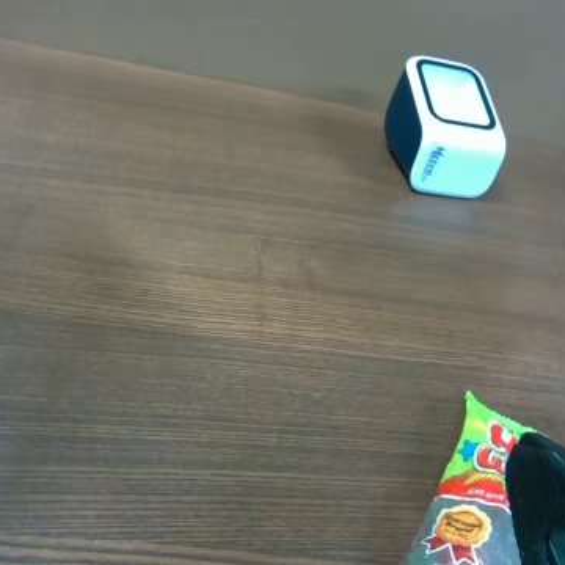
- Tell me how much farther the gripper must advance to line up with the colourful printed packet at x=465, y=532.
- It's 80 millimetres.
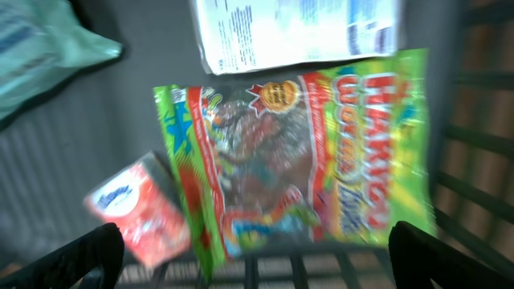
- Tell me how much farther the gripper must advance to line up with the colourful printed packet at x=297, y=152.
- It's 81 millimetres.
